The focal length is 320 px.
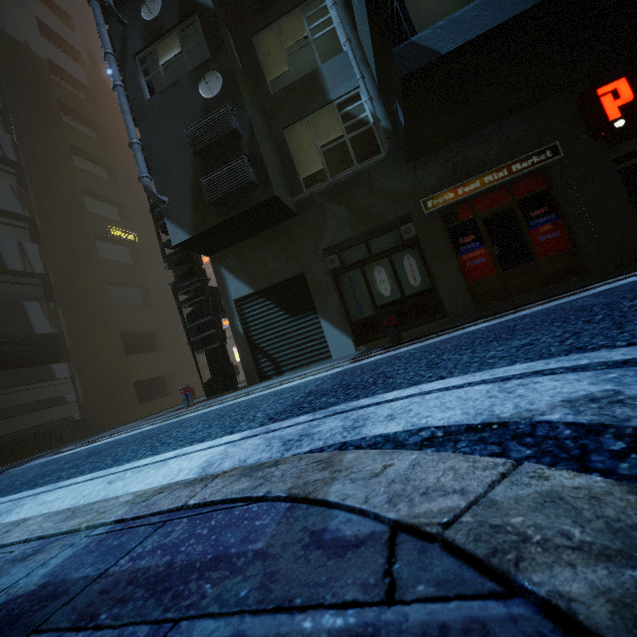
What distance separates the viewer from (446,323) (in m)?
7.37

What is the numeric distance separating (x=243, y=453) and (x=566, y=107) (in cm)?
943

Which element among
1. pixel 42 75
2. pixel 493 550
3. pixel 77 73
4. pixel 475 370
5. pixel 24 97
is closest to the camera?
pixel 493 550

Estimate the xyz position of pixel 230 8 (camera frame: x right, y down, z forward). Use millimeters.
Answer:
(-2575, -9065, 9312)

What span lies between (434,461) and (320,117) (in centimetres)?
971

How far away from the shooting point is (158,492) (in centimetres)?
141

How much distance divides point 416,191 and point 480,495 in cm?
824

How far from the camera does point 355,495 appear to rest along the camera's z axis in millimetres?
797

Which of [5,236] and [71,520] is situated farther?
[5,236]

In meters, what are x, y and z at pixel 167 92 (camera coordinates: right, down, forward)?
(-3.84, -5.77, 8.12)

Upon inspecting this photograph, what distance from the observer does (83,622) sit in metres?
0.68

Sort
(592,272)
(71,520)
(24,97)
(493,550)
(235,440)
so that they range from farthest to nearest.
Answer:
(24,97) → (592,272) → (235,440) → (71,520) → (493,550)

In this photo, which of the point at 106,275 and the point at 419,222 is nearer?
the point at 419,222

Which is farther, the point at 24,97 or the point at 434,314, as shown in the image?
the point at 24,97

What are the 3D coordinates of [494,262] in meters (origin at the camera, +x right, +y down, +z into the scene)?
(4.12, -1.32, 7.47)

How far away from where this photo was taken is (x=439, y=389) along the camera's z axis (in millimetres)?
1680

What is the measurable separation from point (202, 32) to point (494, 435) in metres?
10.8

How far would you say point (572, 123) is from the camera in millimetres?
6891

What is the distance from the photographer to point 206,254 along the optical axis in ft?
30.4

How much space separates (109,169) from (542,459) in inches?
1118

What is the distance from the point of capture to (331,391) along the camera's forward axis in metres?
2.92

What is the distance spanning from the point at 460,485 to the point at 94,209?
25343mm

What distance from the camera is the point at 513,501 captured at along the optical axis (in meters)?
0.58
